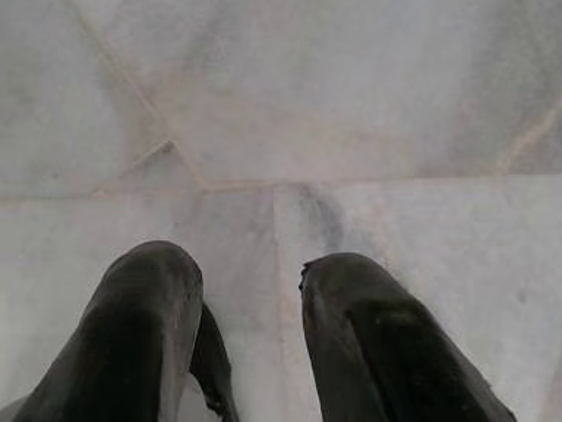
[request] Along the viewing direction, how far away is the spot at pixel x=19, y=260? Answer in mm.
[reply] 643
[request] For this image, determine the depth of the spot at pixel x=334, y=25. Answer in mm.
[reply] 676
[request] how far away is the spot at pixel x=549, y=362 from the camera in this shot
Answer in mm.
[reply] 662
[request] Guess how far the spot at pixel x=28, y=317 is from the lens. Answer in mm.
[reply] 638
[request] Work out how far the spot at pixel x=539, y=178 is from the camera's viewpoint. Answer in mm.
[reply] 673
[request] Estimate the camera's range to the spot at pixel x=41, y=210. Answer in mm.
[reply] 647
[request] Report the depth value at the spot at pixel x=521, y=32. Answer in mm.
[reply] 685
